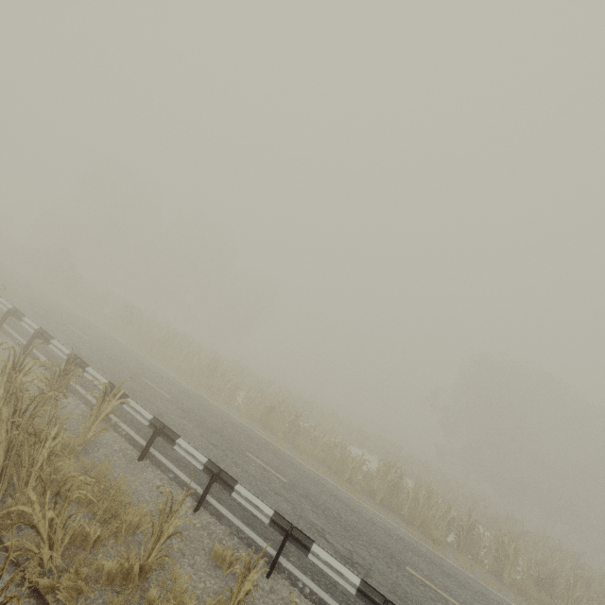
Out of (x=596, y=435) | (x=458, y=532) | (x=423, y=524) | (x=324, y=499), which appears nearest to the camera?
(x=324, y=499)

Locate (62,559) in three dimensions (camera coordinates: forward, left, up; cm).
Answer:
(432, 342, -366)

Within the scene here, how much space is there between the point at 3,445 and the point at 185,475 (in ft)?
13.4

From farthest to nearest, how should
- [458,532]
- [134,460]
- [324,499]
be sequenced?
[458,532]
[324,499]
[134,460]

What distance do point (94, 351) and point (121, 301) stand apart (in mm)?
21062

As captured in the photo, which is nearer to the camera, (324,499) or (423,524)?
(324,499)

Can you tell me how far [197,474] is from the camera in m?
7.93

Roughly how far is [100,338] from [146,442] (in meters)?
11.1

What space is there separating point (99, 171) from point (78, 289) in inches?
880

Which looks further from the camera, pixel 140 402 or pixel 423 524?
pixel 423 524

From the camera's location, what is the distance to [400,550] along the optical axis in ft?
31.3

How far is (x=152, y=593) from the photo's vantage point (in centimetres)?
410

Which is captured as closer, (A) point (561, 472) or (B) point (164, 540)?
(B) point (164, 540)

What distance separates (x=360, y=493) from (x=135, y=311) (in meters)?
23.3
